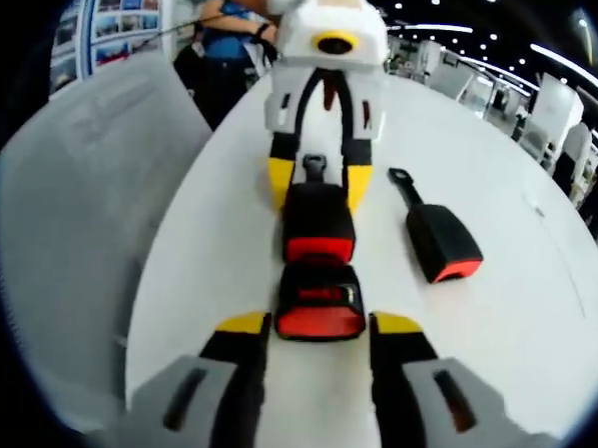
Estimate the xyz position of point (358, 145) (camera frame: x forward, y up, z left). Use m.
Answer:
(0.157, 0.063, -0.047)

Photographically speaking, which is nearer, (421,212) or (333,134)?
(421,212)

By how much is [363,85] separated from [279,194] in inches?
4.55

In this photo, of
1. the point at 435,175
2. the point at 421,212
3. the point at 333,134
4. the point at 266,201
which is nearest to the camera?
the point at 421,212

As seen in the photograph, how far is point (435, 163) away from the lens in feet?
0.89

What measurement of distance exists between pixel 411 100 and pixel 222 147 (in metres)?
0.68

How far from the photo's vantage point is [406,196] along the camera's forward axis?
20.7 cm

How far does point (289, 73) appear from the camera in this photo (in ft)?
0.44

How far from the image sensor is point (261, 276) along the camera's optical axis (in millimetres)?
150

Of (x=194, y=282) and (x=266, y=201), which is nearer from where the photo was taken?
(x=194, y=282)

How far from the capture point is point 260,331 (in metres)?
0.09

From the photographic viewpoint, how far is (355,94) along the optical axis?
0.465 ft

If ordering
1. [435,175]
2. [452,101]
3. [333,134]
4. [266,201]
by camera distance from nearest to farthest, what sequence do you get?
1. [266,201]
2. [435,175]
3. [333,134]
4. [452,101]

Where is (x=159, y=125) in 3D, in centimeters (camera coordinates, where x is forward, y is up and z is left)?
(21.6, 13.2, 18.9)

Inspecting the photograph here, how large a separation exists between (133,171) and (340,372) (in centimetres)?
26.7

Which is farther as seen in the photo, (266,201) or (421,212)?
(266,201)

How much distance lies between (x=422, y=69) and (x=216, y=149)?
5.93 metres

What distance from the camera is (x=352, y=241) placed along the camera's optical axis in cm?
13.7

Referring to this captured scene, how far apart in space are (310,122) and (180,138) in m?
0.22

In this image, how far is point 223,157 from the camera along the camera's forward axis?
0.853 feet

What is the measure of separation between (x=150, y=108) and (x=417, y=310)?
1.193ft

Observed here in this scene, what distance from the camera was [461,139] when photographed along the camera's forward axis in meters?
0.38

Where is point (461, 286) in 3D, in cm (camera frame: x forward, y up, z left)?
(13.8, -5.5, -14.1)
